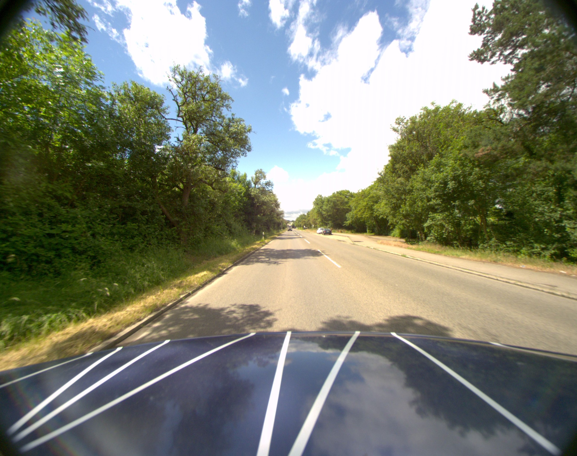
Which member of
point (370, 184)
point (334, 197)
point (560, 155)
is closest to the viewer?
point (560, 155)

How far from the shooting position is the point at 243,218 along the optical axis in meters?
28.0

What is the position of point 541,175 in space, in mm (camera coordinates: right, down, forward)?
(9335, -2033, 7517)

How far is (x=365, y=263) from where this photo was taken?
9.07 metres

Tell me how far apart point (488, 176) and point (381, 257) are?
672 cm

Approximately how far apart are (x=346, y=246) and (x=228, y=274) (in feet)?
37.9

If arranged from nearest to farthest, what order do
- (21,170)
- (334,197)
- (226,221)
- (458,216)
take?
(21,170) → (458,216) → (226,221) → (334,197)

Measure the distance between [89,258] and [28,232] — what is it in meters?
1.36

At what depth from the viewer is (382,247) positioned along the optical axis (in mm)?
15752

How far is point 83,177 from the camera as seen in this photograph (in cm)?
719

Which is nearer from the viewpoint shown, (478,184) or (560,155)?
(560,155)

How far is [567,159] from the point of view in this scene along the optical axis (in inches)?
270

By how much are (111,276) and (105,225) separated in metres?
2.41

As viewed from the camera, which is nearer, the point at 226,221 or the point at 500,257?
the point at 500,257

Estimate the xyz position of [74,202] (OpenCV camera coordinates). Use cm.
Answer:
(-773, -98, 730)

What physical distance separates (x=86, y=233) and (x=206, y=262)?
4.84 metres

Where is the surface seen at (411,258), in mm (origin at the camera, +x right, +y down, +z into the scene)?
(6325, 1472, 10545)

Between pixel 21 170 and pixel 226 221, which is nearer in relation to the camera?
pixel 21 170

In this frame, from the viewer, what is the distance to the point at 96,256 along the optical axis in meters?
6.09

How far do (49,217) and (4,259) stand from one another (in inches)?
67.8

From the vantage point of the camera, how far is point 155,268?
6.98 m

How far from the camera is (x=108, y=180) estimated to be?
8.03 metres

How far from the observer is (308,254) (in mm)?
12006
